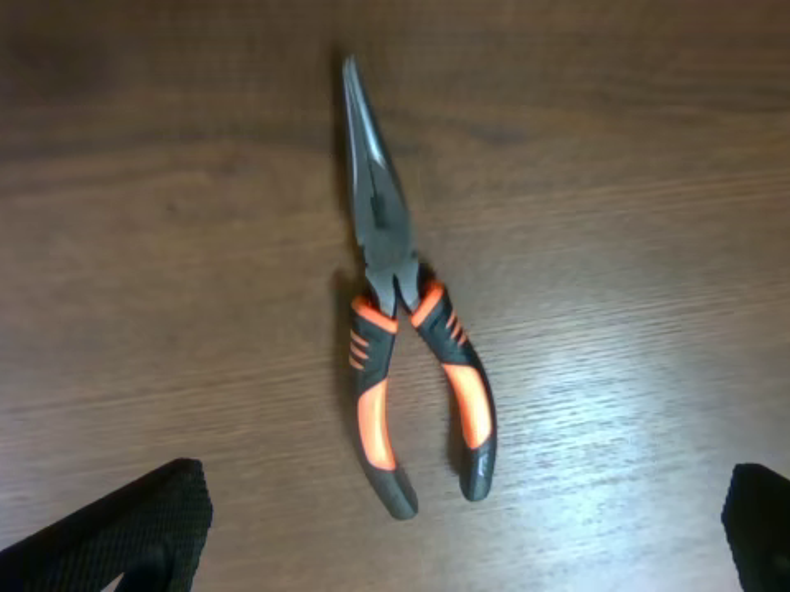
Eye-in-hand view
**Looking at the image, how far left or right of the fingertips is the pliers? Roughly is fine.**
2 centimetres left, approximately.

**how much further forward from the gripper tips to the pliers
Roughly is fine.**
It's 9 centimetres.

